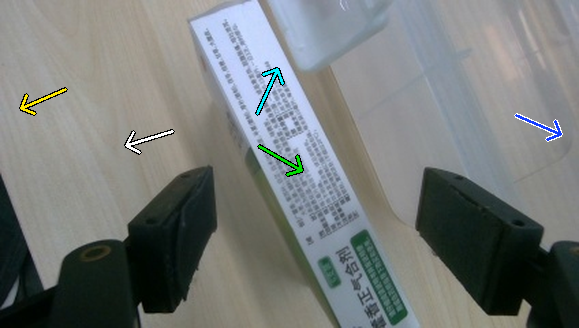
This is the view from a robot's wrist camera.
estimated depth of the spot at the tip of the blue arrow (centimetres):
24.7
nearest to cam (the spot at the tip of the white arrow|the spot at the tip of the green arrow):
spot at the tip of the green arrow
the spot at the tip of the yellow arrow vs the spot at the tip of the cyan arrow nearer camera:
spot at the tip of the cyan arrow
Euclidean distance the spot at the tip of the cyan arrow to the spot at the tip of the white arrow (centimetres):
13.0
